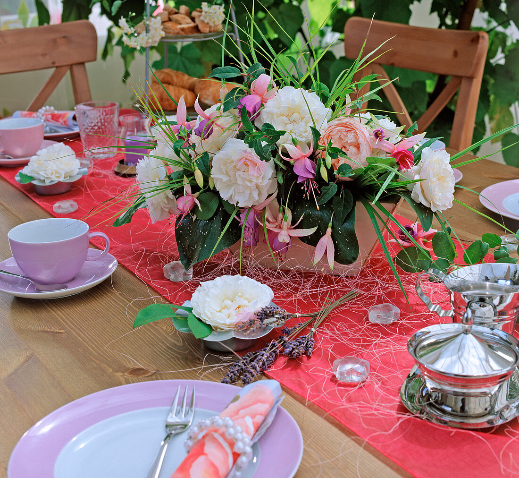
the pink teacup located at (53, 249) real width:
8.0 centimetres
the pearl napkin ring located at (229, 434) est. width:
5.6 centimetres
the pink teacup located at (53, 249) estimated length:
12.0 centimetres
